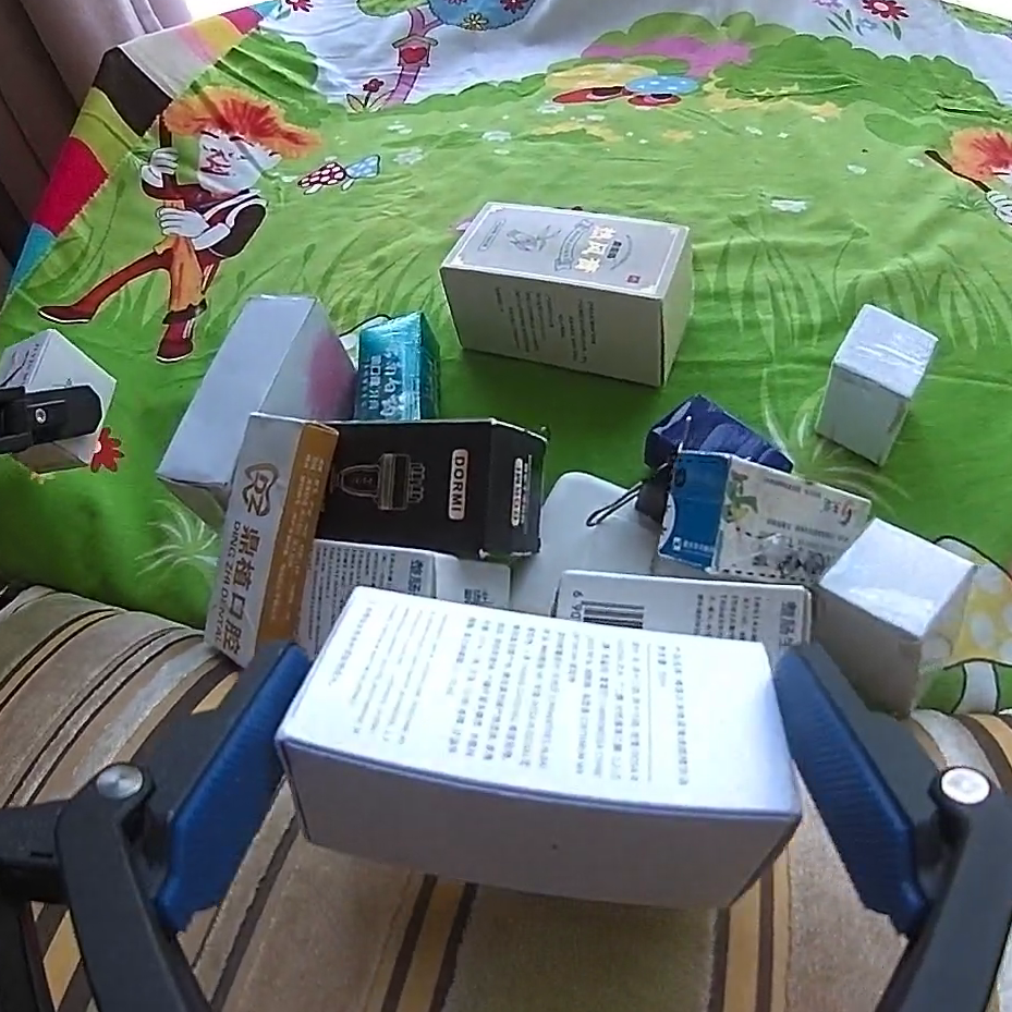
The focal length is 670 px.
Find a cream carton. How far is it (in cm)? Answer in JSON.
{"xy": [569, 291], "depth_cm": 25.7}
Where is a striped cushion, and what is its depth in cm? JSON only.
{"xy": [536, 1004], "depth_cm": 9.8}
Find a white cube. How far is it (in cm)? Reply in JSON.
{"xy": [879, 378], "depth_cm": 22.1}
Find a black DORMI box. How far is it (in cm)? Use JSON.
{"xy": [427, 487], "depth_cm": 19.3}
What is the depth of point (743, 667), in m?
0.115
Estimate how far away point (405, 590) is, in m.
0.180
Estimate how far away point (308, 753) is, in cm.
9.2
